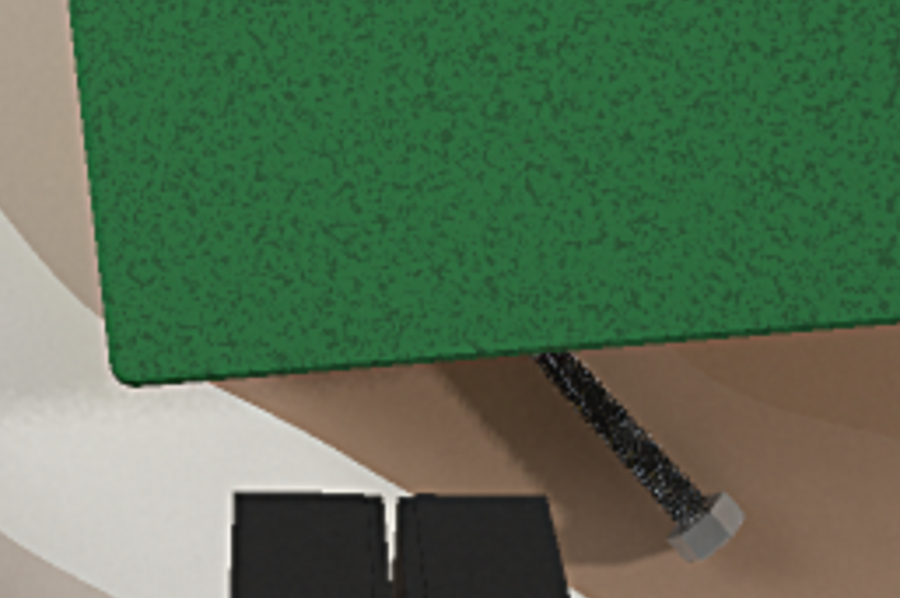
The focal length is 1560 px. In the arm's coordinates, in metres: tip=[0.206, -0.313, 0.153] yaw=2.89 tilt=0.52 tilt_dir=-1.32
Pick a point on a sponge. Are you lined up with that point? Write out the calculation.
Sponge: pixel (509, 85)
Spot straight below the gripper: (529, 343)
Offset right in the picture ≈ 0.000 m
Offset up in the picture ≈ 0.038 m
Picture right, in the arm's axes = (cos(yaw), sin(yaw)) = (cos(2.89), sin(2.89)) = (-0.969, 0.249)
Picture up, in the arm's axes = (-sin(yaw), cos(yaw)) = (-0.249, -0.969)
Move = offset right × picture right + offset up × picture up = 0.000 × (-0.969, 0.249) + 0.038 × (-0.249, -0.969) = (-0.009, -0.037) m
New position = tip + move = (0.206, -0.313) + (-0.009, -0.037) = (0.197, -0.350) m
Distance to move = √((-0.009)² + (-0.037)²) = 0.038 m
Lined up (within 0.02 m)? 0.038 ≥ 0.02, so no
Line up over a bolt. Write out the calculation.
Bolt: pixel (646, 463)
Spot straight below the gripper: (529, 343)
Offset right in the picture ≈ 0.017 m
Offset up in the picture ≈ -0.014 m
Picture right, in the arm's axes = (cos(yaw), sin(yaw)) = (cos(2.89), sin(2.89)) = (-0.969, 0.249)
Picture up, in the arm's axes = (-sin(yaw), cos(yaw)) = (-0.249, -0.969)
Move = offset right × picture right + offset up × picture up = 0.017 × (-0.969, 0.249) + (-0.014) × (-0.249, -0.969) = (-0.013, 0.018) m
New position = tip + move = (0.206, -0.313) + (-0.013, 0.018) = (0.193, -0.295) m
Distance to move = √((-0.013)² + 0.018²) = 0.022 m
Lined up before moving (within 0.02 m)? 0.022 ≥ 0.02, so no
